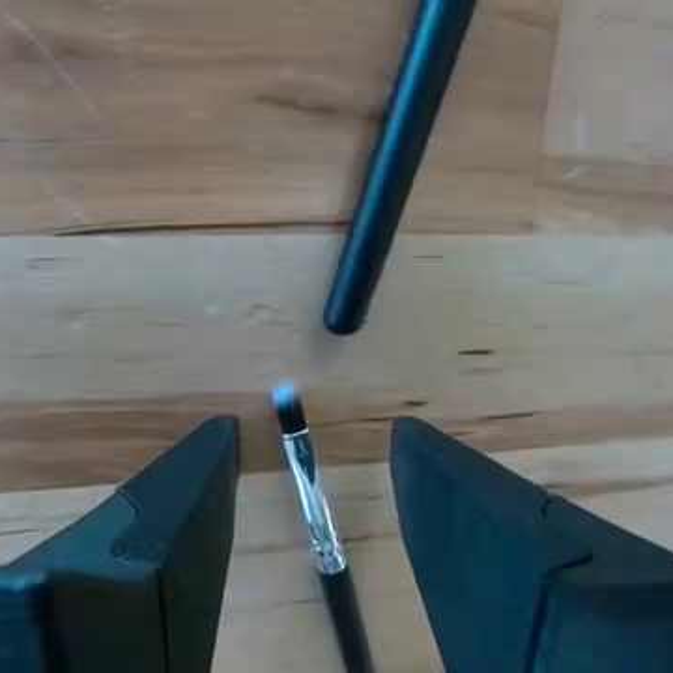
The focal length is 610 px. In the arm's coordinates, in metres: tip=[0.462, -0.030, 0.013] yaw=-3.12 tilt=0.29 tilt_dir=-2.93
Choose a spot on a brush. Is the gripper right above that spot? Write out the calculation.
Brush: at (331, 569)
Spot straight below the gripper: (324, 449)
Error right in the image ≈ 0.002 m
Error up in the image ≈ -0.023 m
Image right, in the arm's axes = (cos(yaw), sin(yaw)) = (cos(-3.12), sin(-3.12)) = (-1.000, -0.022)
Image up, in the arm's axes = (-sin(yaw), cos(yaw)) = (0.022, -1.000)
Move = error right × image right + error up × image up = 0.002 × (-1.000, -0.022) + (-0.023) × (0.022, -1.000) = (-0.003, 0.023) m
Goal = tip + move = (0.462, -0.030) + (-0.003, 0.023) = (0.459, -0.007) m
Length of the move = √((-0.003)² + 0.023²) = 0.023 m
Lined up (within 0.02 m)? 0.023 ≥ 0.02, so no
